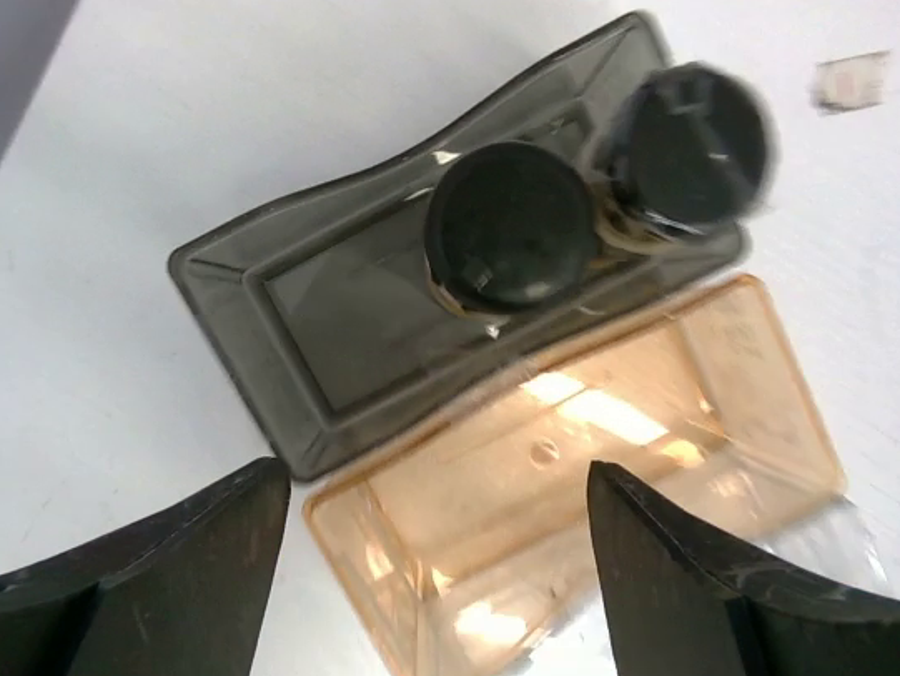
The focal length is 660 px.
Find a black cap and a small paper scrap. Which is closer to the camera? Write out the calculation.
Black cap: pixel (509, 240), depth: about 15.2 cm
Small paper scrap: pixel (849, 85), depth: about 26.1 cm
Depths: 15.2 < 26.1
Closer to the camera: black cap
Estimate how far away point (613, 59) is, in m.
0.205
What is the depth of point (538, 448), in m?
0.272
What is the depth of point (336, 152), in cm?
25.2
